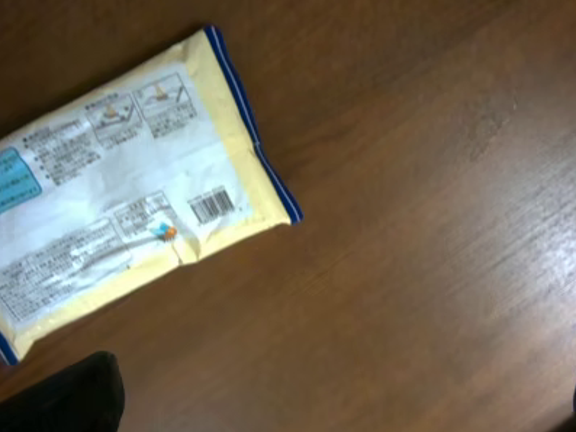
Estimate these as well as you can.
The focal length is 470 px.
The surface at x=238, y=395 and the surface at x=446, y=151: which of them is farther from the lens? The surface at x=238, y=395 is farther.
Give the depth of the surface at x=296, y=216 relative to the camera. [centimetres] Maybe 32 centimeters.
Which is farther out, the surface at x=141, y=393 or the surface at x=44, y=122? The surface at x=141, y=393 is more distant.
Find the distance between the surface at x=296, y=216 and the surface at x=446, y=151. [centimetres] Best guess: 12 centimeters.
Please tell me the depth of the surface at x=60, y=125 as seen from the camera. [centimetres] It's 31 centimeters away.
Estimate depth: the surface at x=319, y=231. [centimetres] It's 35 centimeters away.
